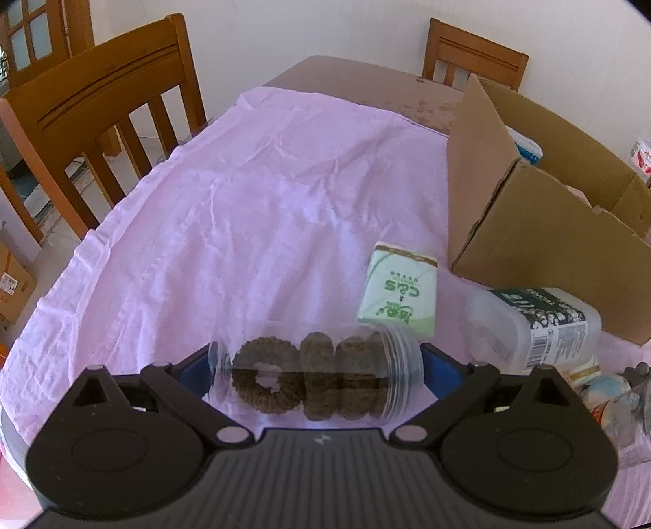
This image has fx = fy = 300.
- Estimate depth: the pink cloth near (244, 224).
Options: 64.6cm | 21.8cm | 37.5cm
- 21.8cm
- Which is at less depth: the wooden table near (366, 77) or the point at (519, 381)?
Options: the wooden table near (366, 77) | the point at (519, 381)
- the point at (519, 381)
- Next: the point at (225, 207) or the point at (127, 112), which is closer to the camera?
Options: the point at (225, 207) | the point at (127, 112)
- the point at (225, 207)
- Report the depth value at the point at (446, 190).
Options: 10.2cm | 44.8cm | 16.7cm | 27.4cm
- 27.4cm
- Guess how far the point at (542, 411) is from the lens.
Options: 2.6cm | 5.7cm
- 5.7cm
